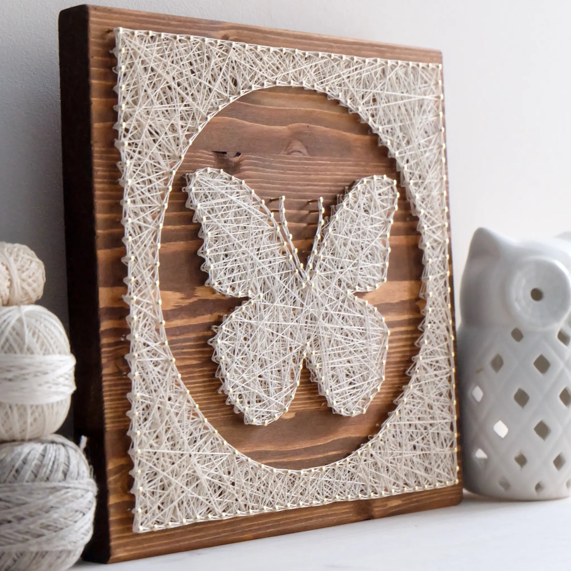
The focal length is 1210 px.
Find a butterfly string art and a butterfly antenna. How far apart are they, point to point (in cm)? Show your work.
Butterfly string art: pixel (296, 294), depth ≈ 70.1 cm
Butterfly antenna: pixel (288, 234), depth ≈ 70.1 cm
Offset in the image plane ≈ 3.5 cm
Depth offset = 70.1 − 70.1 = 0.0 cm
Straight-line distance = √(offset in the image plane² + depth offset²) = √(3.5² + 0.0²) = 3.5 cm
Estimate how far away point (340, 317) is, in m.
0.717
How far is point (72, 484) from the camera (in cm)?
59.7
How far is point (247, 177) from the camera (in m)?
0.693
